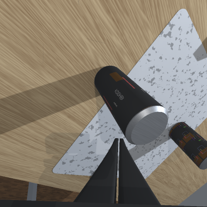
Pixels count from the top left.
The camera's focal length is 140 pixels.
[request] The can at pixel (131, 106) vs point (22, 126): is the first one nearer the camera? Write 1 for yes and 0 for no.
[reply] 1
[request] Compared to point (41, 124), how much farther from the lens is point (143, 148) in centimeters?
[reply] Point (143, 148) is 15.2 cm farther back.
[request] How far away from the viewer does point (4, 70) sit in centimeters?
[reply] Its depth is about 19.3 cm.
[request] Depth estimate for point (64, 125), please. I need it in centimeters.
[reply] Somewhere near 27.0 cm.
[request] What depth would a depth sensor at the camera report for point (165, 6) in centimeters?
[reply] 20.3 cm.
